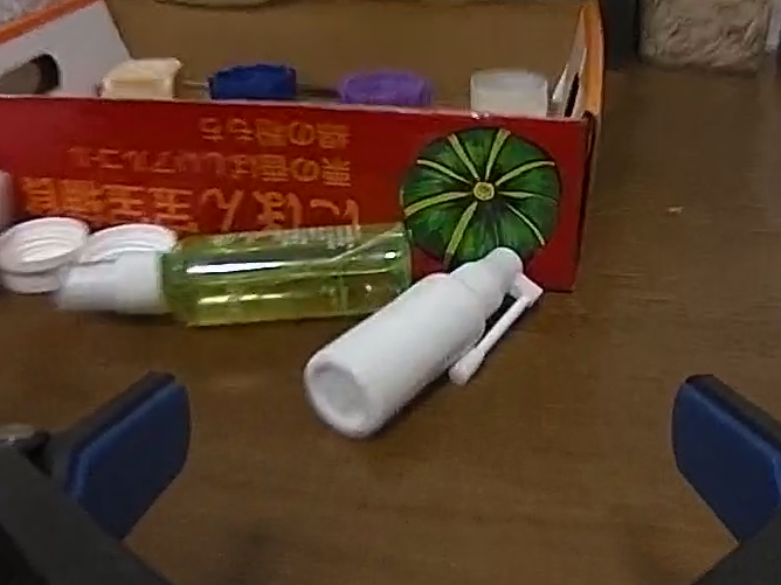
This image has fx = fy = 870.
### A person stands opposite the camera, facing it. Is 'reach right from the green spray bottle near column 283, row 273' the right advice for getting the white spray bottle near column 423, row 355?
no

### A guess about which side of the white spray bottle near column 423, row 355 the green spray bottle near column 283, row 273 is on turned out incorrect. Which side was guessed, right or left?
right

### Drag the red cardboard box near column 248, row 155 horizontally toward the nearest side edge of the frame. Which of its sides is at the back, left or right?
right

